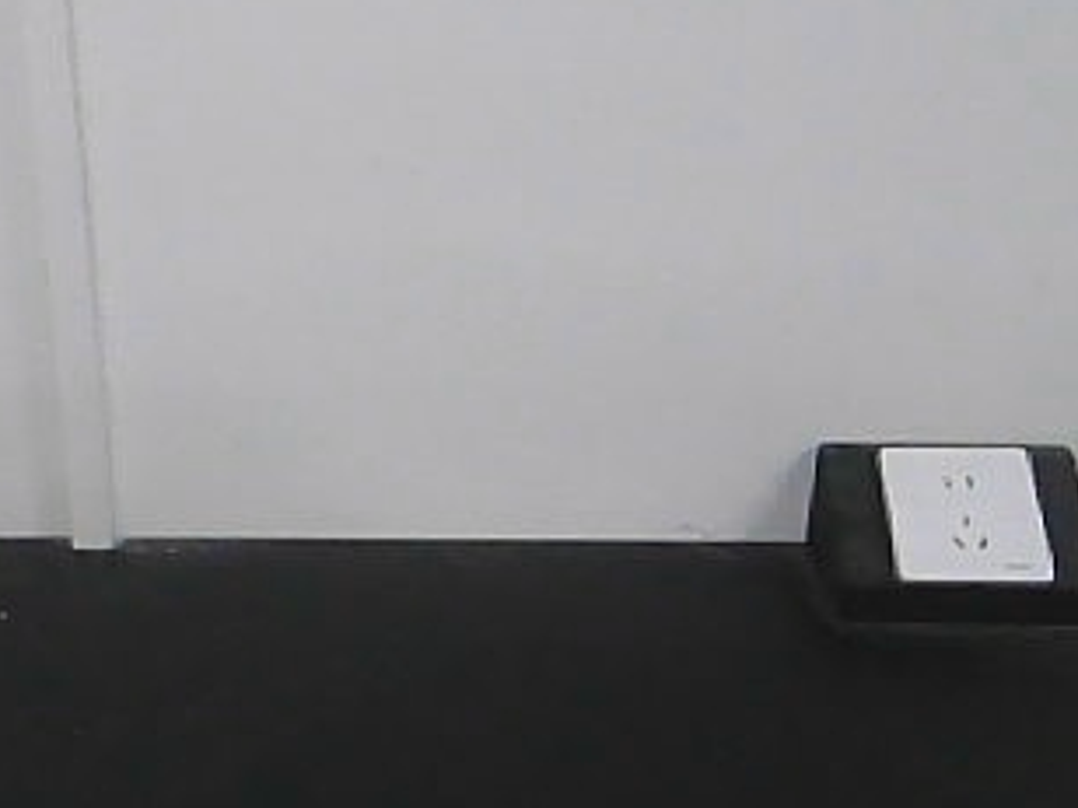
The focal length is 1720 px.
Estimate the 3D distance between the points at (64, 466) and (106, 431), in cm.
3.7
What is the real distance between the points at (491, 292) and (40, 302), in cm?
25.9
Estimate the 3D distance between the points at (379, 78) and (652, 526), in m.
0.32
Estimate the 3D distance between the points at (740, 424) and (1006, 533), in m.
0.16
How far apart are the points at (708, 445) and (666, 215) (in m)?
0.15
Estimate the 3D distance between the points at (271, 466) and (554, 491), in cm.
17.2
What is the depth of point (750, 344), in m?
0.99
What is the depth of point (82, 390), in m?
1.00
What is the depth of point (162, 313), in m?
1.00
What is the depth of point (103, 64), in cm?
93.1
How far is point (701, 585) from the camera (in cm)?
100.5
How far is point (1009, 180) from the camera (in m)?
0.96
